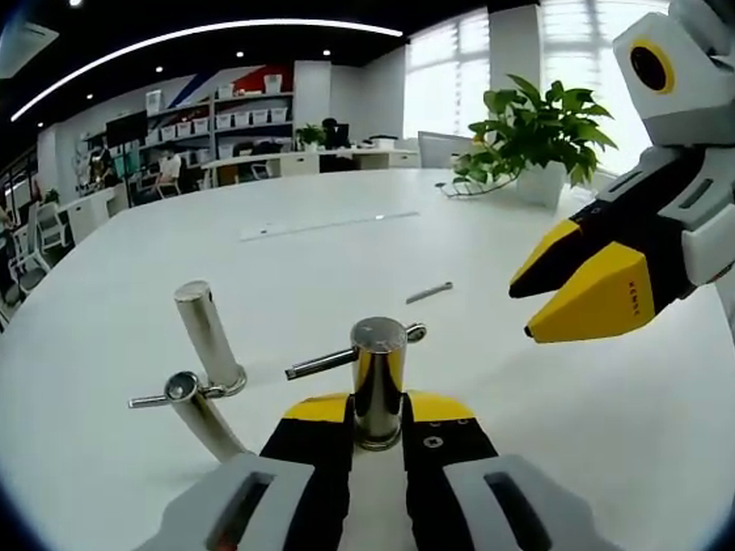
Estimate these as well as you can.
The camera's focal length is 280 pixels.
Operator: Can you estimate how far the bare metal pin seen at (205,334) is from the green plant seen at (532,122), in millimeters?
Robot: The 3D distance between the green plant seen at (532,122) and the bare metal pin seen at (205,334) comes to 738 mm.
Operator: distance camera the bare metal pin seen at (205,334)
Report lengths in millimeters.
Robot: The camera depth at the bare metal pin seen at (205,334) is 118 mm.
Operator: Depth reading at the green plant seen at (532,122), in millimeters?
Robot: Measured from the camera, the green plant seen at (532,122) is 511 mm away.
Operator: What distance separates the loose cotter pin seen at (430,295) from the camera, in millimeters?
Robot: The estimated depth of the loose cotter pin seen at (430,295) from the camera is 236 mm.
Operator: What is the depth value of the upright metal pin seen at (377,371), in millimeters?
Robot: From the look of it, the upright metal pin seen at (377,371) is 91 mm from the camera.
Operator: Calculate the distance from the upright metal pin seen at (377,371) to the loose cotter pin seen at (430,295). Report lengths in millimeters.
Robot: The straight-line distance between the upright metal pin seen at (377,371) and the loose cotter pin seen at (430,295) is 155 mm.
